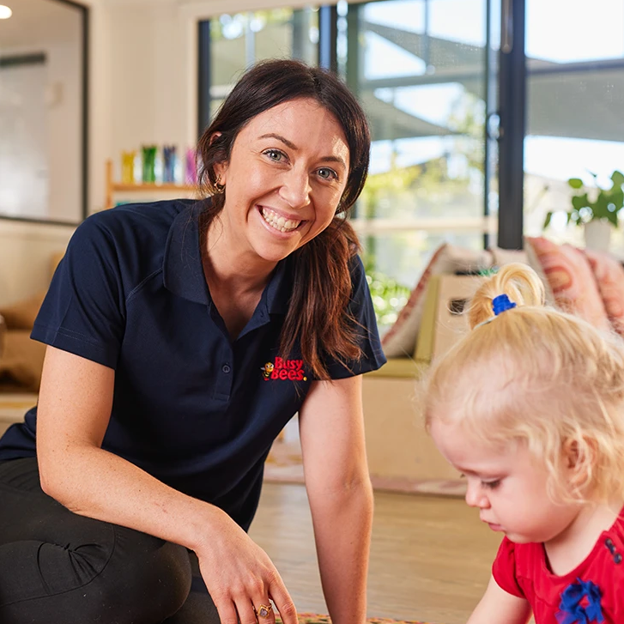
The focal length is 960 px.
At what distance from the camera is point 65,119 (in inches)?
236

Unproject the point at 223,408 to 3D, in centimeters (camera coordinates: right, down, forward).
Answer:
(-13, 14, 136)

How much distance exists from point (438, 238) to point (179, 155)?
1706mm

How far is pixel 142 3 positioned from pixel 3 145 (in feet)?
4.43

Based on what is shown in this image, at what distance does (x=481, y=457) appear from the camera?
3.10 ft

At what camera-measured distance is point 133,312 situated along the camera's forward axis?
4.29 feet

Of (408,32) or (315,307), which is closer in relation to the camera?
(315,307)

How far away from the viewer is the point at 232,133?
4.41 ft

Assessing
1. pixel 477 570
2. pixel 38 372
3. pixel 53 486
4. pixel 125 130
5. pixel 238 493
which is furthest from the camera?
pixel 125 130

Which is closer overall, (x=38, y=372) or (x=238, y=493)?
(x=238, y=493)

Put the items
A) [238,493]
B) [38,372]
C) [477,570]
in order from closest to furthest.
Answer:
[238,493], [477,570], [38,372]

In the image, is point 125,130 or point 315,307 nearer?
point 315,307

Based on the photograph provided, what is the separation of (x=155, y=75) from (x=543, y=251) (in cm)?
328

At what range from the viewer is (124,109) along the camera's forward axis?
6196 mm

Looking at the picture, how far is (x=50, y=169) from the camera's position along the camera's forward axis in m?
5.87

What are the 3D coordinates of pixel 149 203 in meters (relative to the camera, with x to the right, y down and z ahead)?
(-0.25, -0.17, 1.50)

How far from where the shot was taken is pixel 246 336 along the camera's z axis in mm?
1382

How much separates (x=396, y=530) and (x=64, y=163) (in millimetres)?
4167

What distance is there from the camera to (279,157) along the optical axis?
1.29 m

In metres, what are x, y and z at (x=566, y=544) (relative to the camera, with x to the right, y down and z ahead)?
(0.27, 0.25, 1.01)

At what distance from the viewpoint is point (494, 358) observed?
0.96 metres

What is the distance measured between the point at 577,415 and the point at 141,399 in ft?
2.16

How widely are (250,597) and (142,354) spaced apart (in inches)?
15.1
